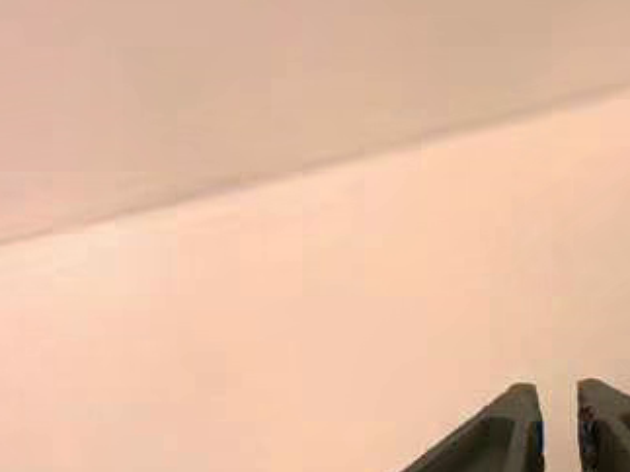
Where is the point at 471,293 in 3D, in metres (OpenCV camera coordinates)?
(0.108, 0.040, 0.575)

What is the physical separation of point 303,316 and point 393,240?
0.088 meters

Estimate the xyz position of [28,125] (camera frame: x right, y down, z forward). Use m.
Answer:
(-0.183, -0.072, 0.614)

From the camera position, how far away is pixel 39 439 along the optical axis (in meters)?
0.566

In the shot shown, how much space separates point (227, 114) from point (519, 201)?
0.726 ft

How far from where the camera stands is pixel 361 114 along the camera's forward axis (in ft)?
2.153

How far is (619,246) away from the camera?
57.7cm

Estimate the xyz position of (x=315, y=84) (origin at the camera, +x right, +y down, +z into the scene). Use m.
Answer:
(0.003, -0.109, 0.631)

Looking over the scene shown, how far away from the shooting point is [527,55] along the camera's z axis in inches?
25.40

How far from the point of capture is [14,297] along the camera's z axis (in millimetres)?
651

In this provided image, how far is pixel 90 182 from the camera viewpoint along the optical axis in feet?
2.153

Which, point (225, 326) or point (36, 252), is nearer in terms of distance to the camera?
point (225, 326)

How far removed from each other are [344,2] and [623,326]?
0.948 ft

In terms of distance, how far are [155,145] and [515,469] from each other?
22.40 inches

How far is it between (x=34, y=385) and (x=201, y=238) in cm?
14.9

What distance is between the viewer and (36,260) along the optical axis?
26.42 inches

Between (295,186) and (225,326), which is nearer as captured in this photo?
(225,326)

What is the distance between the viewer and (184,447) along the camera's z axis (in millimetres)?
540

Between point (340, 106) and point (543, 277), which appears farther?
point (340, 106)

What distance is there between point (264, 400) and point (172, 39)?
242 mm

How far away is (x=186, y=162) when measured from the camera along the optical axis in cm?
65.8
